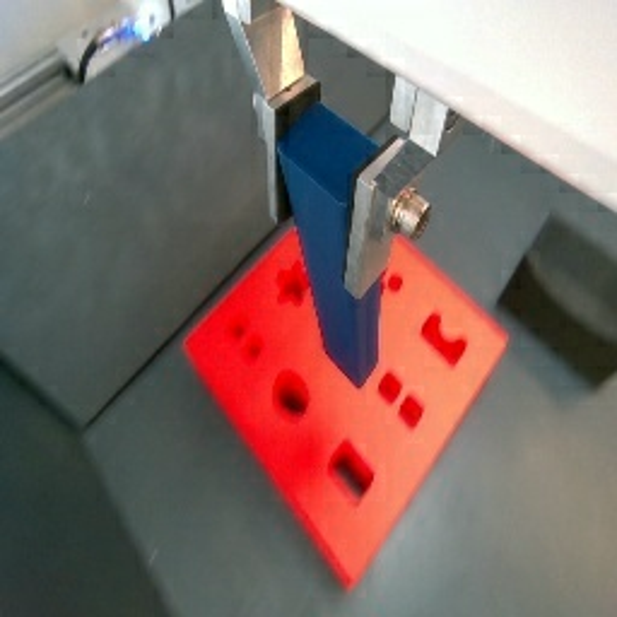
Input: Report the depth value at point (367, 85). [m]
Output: 0.520 m.
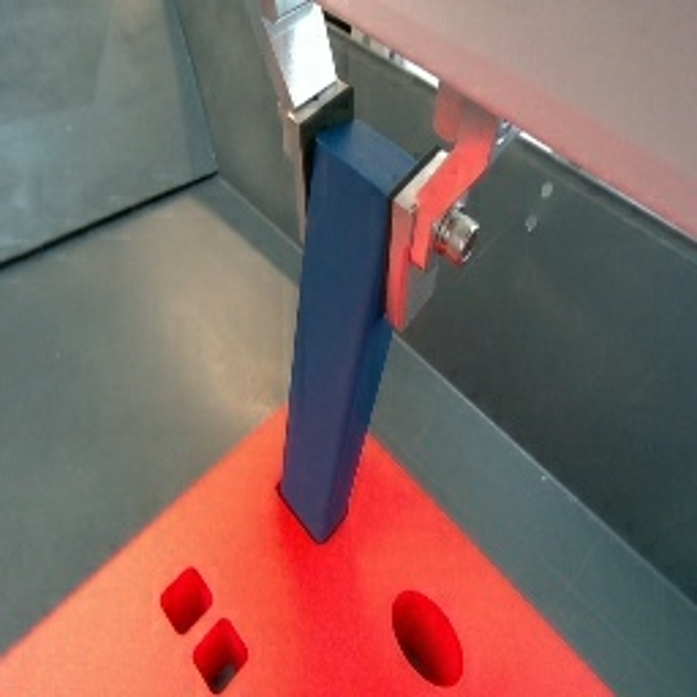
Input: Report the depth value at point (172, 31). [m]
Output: 0.456 m.
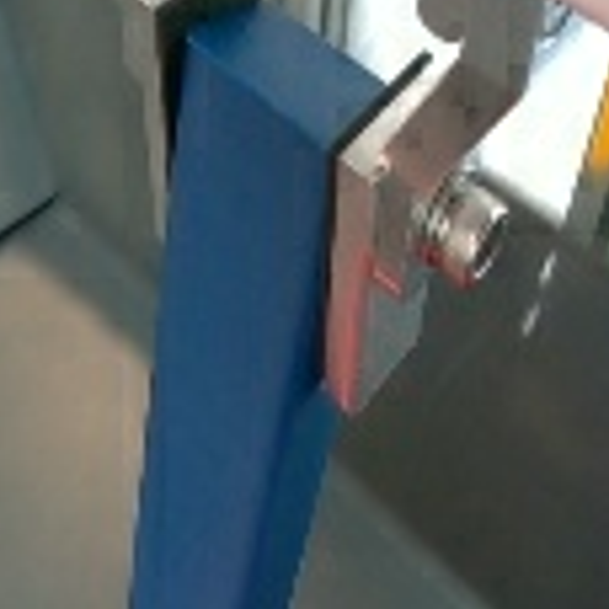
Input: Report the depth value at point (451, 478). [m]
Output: 0.420 m.
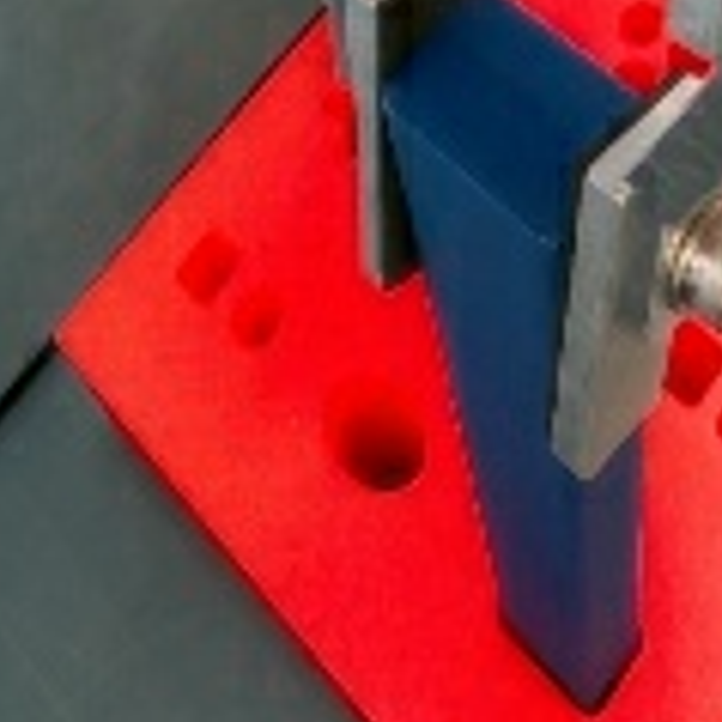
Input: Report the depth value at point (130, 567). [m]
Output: 0.342 m.
